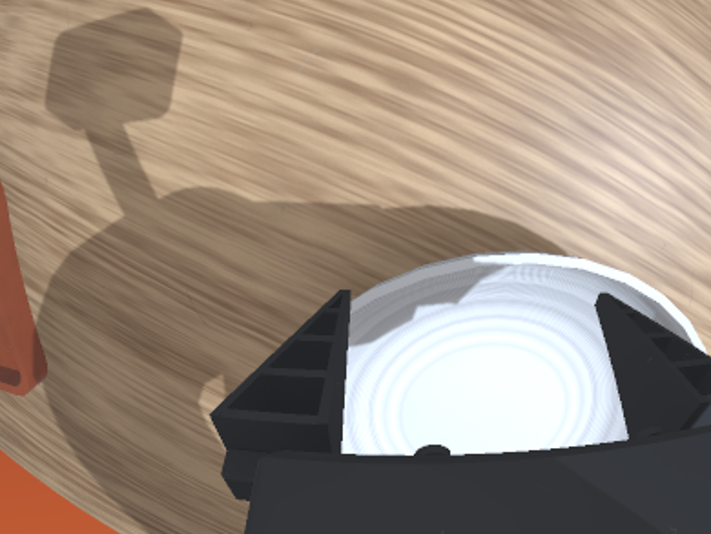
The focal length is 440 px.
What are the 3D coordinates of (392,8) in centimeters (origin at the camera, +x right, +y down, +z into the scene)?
(1.3, -9.5, 14.0)

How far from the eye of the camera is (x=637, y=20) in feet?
0.408

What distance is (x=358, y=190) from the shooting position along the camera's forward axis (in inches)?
6.51

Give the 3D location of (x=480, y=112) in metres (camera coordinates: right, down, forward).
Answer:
(0.045, -0.057, 0.148)

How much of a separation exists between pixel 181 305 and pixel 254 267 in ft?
0.149

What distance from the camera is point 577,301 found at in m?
0.149

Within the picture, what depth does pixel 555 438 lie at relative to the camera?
0.606ft

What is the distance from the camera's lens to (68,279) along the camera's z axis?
20.4 cm

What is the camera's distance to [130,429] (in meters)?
0.234

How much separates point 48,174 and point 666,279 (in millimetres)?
302

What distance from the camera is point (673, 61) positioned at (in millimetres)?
126

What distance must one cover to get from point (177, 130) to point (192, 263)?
0.193 ft

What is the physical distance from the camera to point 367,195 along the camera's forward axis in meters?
0.165

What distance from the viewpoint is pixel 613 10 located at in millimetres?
125

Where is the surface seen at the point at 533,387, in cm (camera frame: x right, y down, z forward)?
(7.8, 5.4, 17.7)
